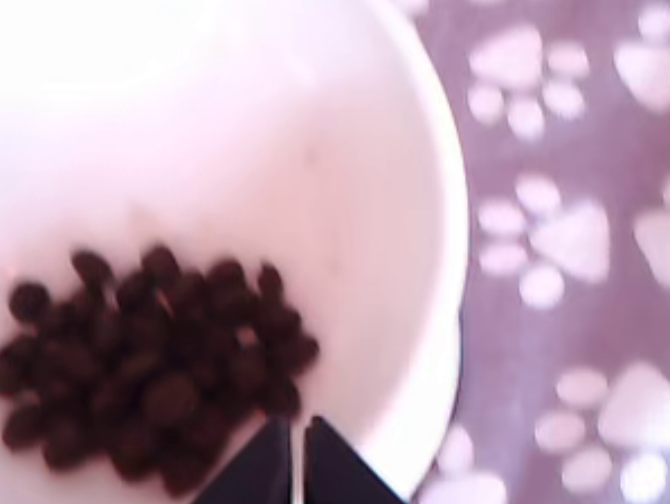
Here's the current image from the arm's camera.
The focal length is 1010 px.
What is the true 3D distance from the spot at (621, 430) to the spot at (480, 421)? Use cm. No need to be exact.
About 3 cm, straight-line.
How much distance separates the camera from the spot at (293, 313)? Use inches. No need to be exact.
8 in from the camera.
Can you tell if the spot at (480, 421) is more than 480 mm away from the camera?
no
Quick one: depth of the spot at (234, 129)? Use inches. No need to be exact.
I'd estimate 9 in.
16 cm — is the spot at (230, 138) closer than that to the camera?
no
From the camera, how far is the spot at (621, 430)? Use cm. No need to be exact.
Close to 23 cm.
